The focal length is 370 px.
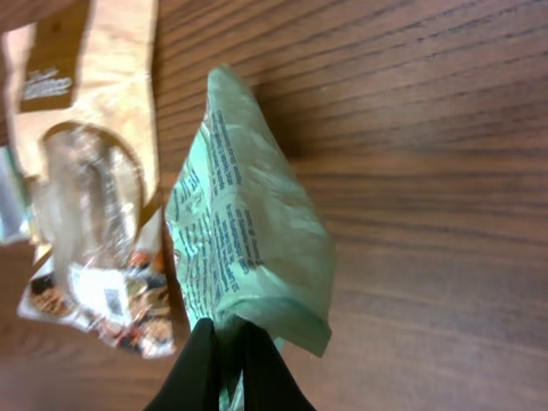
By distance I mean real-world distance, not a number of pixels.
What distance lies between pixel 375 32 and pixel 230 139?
87mm

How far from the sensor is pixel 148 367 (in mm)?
292

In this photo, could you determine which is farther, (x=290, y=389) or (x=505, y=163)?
(x=505, y=163)

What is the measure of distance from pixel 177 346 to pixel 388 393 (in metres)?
0.147

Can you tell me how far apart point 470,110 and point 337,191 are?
0.065 meters

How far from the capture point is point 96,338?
0.316 metres

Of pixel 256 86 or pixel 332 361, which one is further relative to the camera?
pixel 332 361

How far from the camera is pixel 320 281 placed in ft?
0.336

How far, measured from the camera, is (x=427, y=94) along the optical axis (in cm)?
15.9

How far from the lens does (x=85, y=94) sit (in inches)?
8.07

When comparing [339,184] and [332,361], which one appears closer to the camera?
[339,184]

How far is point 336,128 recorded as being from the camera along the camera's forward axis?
178 millimetres

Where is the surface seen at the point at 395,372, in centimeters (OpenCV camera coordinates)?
(6.3, 8.7, 19.8)

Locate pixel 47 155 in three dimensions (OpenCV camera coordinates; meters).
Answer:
(-0.149, -0.033, 0.230)

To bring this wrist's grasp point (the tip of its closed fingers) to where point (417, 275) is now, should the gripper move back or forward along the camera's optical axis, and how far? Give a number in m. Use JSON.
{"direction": "forward", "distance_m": 0.086}

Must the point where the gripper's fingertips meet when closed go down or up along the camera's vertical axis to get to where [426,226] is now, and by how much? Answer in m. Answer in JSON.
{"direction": "up", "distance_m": 0.025}

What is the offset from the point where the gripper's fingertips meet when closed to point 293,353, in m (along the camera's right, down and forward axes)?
(0.020, 0.054, 0.130)

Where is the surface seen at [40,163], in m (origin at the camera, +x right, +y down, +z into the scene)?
(-0.159, -0.028, 0.238)

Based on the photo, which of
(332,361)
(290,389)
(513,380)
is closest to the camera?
(290,389)

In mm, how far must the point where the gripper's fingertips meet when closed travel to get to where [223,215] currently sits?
33

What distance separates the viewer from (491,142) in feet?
0.504

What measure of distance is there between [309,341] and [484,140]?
11.0cm

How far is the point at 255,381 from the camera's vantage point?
0.207ft

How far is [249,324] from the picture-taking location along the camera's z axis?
0.283ft

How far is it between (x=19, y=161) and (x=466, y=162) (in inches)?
11.16

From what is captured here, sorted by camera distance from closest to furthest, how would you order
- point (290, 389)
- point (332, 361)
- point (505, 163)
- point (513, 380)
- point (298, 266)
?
point (290, 389), point (298, 266), point (505, 163), point (513, 380), point (332, 361)

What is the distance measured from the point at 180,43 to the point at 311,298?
16.6 cm
